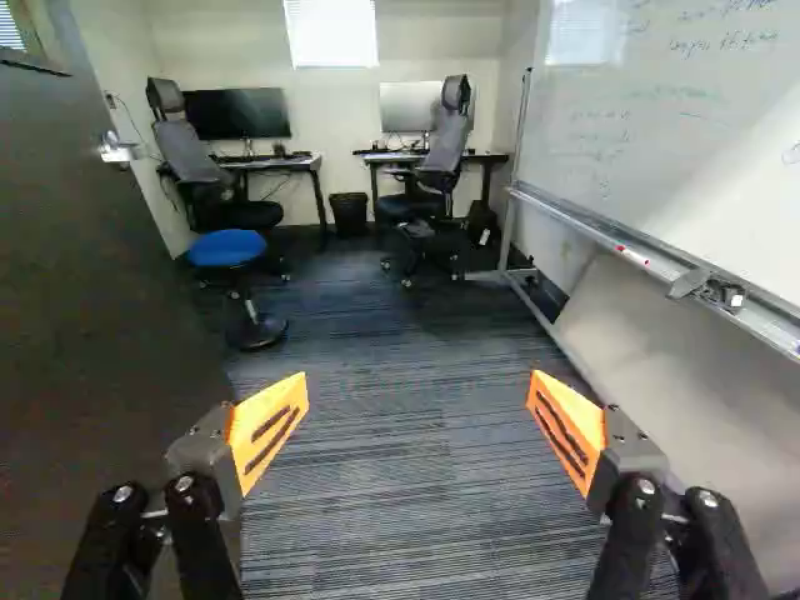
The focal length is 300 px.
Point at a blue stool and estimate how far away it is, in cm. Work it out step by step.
Position in the image: (223, 253)
Edge pixels: (218, 231), (272, 344)
Apparent size = sqrt((272 - 218)**2 + (344 - 231)**2) = 125 px
Actual size ~ 60.3 cm
Depth = focal length * actual size / apparent size = 300 * 60.3 / 125 = 144.7 cm
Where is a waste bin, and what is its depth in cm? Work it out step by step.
Position in the image: (348, 206)
Edge pixels: (334, 215), (365, 215)
Apparent size = 365 - 334 = 31 px
Actual size ~ 31.0 cm
Depth = focal length * actual size / apparent size = 300 * 31.0 / 31 = 300.0 cm
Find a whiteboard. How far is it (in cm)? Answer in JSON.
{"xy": [663, 124], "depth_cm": 82.1}
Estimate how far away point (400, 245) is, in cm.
283.5
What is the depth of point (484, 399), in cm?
129.4
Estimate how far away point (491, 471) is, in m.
1.033
